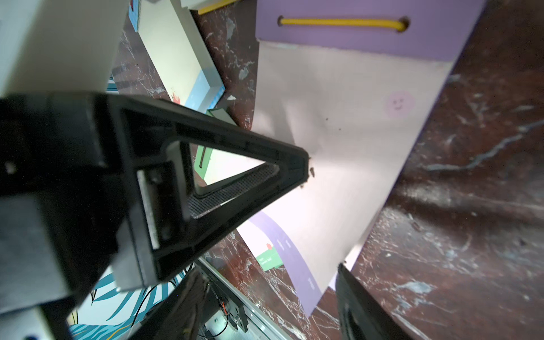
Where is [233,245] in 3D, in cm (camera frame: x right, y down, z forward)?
(-5.3, 11.4, 29.6)

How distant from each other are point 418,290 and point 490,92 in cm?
10.4

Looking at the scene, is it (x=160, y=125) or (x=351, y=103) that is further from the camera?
(x=351, y=103)

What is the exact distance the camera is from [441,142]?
8.4 cm

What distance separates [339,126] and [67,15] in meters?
0.119

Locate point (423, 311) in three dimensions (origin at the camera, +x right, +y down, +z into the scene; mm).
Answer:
(95, 83, 117)

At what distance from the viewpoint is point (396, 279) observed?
4.77 inches

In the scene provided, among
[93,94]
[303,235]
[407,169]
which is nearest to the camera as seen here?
[93,94]

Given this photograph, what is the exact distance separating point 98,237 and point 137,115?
0.038 m

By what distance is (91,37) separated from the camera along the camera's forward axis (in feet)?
0.247

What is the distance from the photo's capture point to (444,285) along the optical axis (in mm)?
103

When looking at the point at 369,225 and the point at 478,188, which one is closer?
the point at 478,188

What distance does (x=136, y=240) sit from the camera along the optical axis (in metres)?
0.066

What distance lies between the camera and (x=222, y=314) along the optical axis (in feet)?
1.494

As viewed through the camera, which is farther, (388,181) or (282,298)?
(282,298)

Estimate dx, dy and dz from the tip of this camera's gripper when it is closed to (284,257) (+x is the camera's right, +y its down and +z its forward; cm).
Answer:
(1.5, 2.8, 8.3)

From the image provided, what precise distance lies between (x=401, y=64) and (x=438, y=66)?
0.013 m

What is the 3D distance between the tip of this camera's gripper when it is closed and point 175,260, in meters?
0.045

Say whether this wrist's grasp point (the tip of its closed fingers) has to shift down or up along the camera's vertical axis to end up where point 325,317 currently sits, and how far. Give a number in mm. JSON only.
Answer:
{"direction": "down", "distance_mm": 88}

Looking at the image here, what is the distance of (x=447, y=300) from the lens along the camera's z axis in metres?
0.104

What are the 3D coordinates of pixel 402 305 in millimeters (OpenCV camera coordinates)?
(89, 85, 125)

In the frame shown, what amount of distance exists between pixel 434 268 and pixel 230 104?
0.595 feet

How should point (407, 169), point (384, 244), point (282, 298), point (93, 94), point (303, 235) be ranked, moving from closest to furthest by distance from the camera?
point (93, 94) → point (407, 169) → point (384, 244) → point (303, 235) → point (282, 298)

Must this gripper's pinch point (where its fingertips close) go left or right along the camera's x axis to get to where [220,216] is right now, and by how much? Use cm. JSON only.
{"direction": "left", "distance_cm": 2.2}

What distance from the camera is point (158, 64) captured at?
0.731ft

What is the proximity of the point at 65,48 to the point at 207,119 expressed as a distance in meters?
0.053

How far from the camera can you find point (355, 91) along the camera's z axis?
9.7 cm
